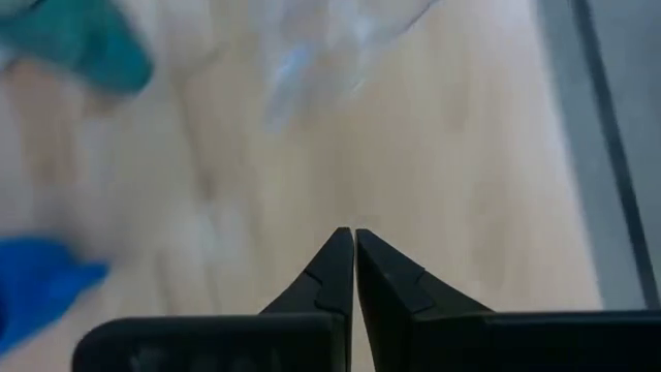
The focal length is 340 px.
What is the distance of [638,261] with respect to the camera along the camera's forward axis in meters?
1.37

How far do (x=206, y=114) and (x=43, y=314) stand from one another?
0.649 ft

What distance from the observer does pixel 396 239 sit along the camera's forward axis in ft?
0.63

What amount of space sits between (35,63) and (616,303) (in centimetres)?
184.2

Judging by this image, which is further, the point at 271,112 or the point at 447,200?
the point at 271,112

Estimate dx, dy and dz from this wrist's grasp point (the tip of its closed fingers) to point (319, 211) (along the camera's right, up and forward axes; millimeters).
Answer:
(-20, -6, 223)

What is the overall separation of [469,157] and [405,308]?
0.521 feet

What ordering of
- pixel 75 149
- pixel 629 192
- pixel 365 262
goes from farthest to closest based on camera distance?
pixel 629 192 > pixel 75 149 > pixel 365 262

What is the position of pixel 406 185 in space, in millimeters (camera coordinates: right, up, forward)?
(44, 1, 193)

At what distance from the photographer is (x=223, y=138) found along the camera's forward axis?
1.050 feet

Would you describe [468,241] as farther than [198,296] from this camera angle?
No

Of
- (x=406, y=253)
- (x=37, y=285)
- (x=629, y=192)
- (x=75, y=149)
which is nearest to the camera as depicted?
(x=406, y=253)

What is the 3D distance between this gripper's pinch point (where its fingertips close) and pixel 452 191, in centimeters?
11.0

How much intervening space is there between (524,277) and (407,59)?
149 mm

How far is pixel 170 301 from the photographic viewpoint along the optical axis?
1.004 ft

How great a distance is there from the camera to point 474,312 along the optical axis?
0.205ft

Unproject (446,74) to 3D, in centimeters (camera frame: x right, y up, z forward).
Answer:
(7.0, 6.7, 20.1)

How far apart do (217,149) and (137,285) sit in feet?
0.47

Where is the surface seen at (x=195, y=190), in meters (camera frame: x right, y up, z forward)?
(-0.124, -0.004, 0.314)

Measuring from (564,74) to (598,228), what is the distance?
63.9 centimetres

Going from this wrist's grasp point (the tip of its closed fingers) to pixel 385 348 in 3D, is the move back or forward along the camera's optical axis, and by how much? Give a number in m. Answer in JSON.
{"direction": "back", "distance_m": 0.031}

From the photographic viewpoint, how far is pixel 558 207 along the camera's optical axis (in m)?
0.21

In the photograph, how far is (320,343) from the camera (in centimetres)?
3.5

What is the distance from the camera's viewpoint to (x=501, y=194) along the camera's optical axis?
7.99 inches

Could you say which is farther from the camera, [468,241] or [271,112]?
[271,112]

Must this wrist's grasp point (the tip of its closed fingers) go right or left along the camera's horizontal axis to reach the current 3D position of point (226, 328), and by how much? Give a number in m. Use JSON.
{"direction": "left", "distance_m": 0.021}

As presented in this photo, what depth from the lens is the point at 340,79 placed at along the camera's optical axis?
34.1cm
